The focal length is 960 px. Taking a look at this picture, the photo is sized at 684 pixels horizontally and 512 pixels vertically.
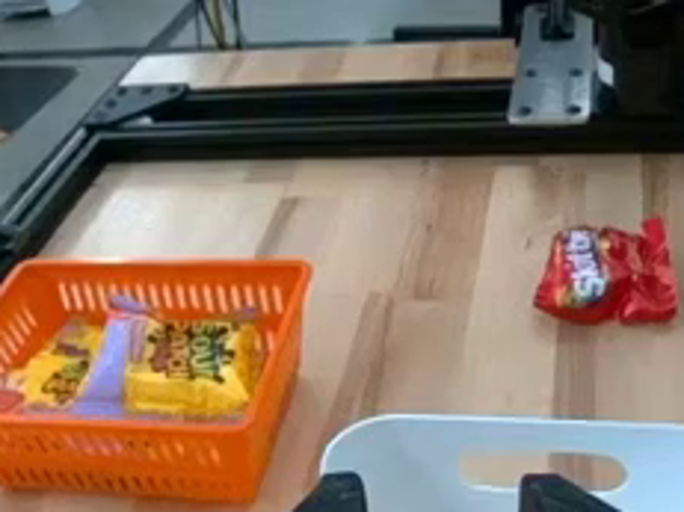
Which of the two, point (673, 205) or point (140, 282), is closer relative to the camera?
point (140, 282)

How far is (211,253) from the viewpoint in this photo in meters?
0.565

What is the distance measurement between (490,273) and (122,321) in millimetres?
195

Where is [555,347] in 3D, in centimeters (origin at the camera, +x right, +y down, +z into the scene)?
(10.2, 4.4, 45.7)

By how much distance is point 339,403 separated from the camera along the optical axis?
446mm

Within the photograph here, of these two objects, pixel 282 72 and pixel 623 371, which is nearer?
pixel 623 371

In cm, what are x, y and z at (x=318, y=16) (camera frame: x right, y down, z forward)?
(-7.3, -74.8, 309.9)

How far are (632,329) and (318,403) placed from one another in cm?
15.6

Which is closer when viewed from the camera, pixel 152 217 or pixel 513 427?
pixel 513 427

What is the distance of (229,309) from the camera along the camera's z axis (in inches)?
18.10

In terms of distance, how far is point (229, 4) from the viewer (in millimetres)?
1133

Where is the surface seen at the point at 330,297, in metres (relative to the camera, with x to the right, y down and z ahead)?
(-0.006, 0.023, 0.517)

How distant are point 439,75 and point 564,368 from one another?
0.316 m

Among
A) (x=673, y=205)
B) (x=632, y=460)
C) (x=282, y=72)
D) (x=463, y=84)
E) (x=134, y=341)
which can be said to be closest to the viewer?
(x=632, y=460)

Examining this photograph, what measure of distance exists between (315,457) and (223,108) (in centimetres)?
34.3

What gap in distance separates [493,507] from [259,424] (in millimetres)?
107

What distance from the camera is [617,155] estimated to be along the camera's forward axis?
0.596m

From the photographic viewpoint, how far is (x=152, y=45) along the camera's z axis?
3206mm

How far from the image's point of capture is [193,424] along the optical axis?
0.372 meters

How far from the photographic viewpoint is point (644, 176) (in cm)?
57.3

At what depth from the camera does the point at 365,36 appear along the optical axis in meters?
2.903

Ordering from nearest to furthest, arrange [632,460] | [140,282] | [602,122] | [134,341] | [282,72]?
1. [632,460]
2. [134,341]
3. [140,282]
4. [602,122]
5. [282,72]

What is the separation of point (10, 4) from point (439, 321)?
349.6cm
